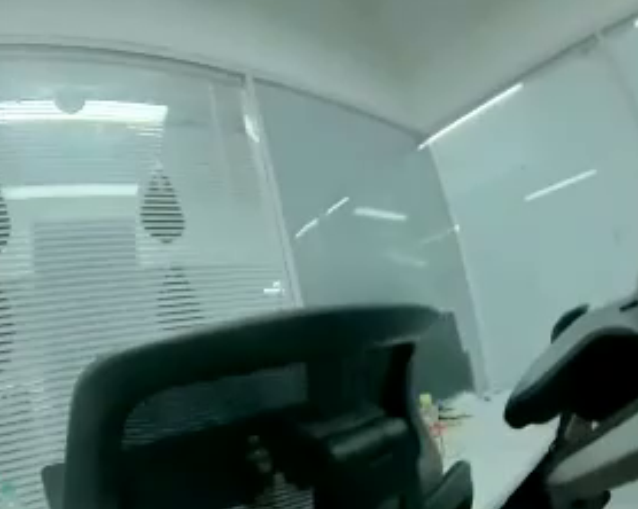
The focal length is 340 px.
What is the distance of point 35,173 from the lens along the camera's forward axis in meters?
0.898

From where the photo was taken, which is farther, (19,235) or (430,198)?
(430,198)

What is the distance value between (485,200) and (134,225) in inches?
68.43

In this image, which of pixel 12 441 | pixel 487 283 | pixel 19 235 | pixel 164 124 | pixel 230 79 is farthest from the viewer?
pixel 487 283

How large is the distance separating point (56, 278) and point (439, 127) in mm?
2085

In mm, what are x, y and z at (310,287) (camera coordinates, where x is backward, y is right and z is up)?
(-1301, -29, -122)

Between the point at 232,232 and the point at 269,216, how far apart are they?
0.175 meters

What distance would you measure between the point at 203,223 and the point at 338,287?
57.0 centimetres

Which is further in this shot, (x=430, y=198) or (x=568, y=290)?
(x=430, y=198)

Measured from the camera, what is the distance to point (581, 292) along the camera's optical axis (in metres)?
1.523

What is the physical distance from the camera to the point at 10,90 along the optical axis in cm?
92.7

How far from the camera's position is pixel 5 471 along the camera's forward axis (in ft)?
1.775

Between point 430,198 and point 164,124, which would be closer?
point 164,124

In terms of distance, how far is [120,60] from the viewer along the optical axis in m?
1.186

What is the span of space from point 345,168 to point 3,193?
1322 millimetres

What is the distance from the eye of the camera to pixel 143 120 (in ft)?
3.821

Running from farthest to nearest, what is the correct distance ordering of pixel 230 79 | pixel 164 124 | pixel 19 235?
pixel 230 79
pixel 164 124
pixel 19 235

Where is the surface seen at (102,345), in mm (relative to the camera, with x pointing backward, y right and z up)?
(-830, -603, -225)

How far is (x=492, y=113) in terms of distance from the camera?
1.890m

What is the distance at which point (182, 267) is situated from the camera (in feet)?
3.470

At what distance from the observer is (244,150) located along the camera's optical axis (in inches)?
53.58

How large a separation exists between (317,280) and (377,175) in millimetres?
712

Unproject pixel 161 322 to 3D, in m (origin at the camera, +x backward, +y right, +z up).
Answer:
(-0.952, -0.466, -0.185)
